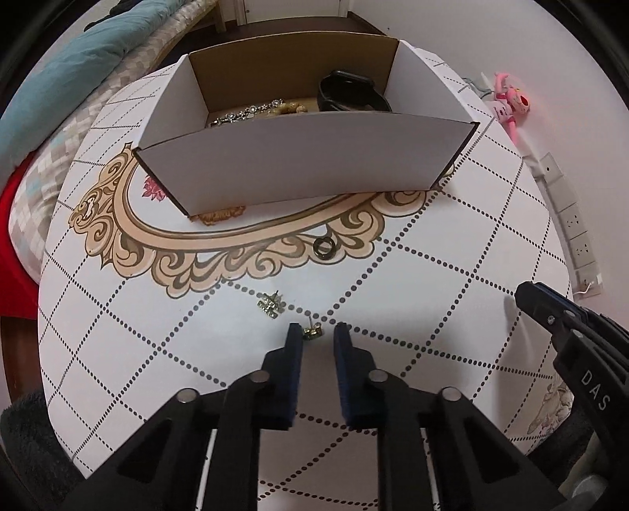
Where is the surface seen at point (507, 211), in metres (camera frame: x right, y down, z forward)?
(0.169, -0.050, 0.160)

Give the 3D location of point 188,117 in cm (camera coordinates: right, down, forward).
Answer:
(-9.4, -11.0, 13.4)

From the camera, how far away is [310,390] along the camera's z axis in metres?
0.12

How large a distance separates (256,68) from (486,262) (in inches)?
9.31

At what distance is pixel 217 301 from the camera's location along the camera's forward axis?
133 millimetres

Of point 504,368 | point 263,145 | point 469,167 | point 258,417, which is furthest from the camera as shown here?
point 469,167

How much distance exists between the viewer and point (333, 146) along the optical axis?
10.9 centimetres

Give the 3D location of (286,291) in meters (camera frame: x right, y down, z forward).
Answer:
(-0.017, 0.014, 0.136)

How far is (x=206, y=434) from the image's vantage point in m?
0.06

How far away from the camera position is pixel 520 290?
0.12 meters

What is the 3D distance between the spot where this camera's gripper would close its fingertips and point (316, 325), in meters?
0.003

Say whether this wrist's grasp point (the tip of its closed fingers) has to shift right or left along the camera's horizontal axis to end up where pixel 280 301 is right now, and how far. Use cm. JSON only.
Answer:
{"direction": "left", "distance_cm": 2.0}

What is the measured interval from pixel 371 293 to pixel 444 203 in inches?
3.61

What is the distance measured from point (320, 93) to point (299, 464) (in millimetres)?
259

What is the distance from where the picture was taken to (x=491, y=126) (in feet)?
0.64

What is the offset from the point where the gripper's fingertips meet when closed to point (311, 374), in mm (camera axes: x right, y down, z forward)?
(-3, 24, -6)

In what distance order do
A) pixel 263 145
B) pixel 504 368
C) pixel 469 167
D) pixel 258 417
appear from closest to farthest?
pixel 258 417, pixel 263 145, pixel 504 368, pixel 469 167

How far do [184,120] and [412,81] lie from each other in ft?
0.56

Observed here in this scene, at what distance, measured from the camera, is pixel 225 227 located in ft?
0.48

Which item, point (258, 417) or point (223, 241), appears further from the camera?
point (223, 241)

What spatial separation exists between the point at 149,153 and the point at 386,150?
12.0 centimetres

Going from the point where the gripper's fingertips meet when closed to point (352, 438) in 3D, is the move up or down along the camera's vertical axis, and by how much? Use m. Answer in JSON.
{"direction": "down", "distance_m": 0.065}

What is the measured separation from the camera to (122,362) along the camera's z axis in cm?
11.8

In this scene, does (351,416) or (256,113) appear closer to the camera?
(351,416)

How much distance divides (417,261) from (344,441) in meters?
0.12

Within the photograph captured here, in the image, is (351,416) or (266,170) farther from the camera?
(266,170)

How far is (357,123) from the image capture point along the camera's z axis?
94 mm
